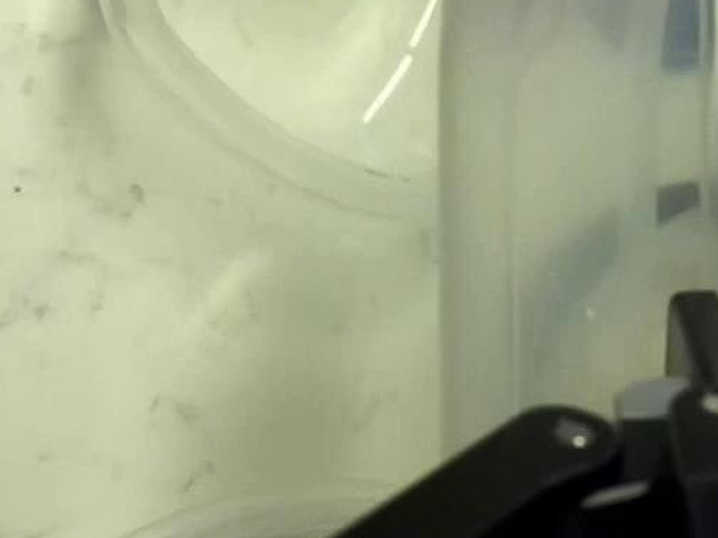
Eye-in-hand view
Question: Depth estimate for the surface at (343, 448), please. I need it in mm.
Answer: About 407 millimetres.

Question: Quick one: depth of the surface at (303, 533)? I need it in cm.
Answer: About 39 centimetres.

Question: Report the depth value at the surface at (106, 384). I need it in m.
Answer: About 0.34 metres.

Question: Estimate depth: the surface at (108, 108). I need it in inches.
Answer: About 13 inches.

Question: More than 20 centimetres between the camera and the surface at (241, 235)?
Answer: Yes.

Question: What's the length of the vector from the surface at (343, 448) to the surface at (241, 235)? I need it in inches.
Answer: About 4 inches.

